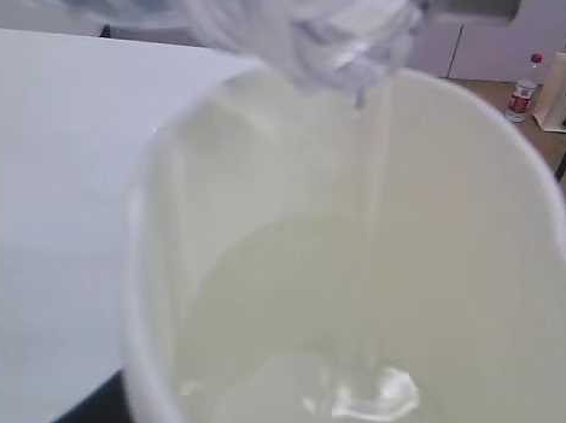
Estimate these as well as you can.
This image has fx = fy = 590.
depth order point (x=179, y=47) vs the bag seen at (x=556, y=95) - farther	The bag seen at (x=556, y=95).
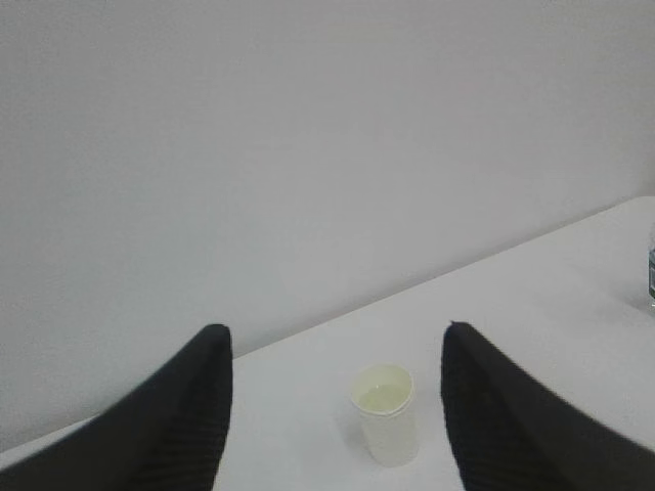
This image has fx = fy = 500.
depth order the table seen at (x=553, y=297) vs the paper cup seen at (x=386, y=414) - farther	The table.
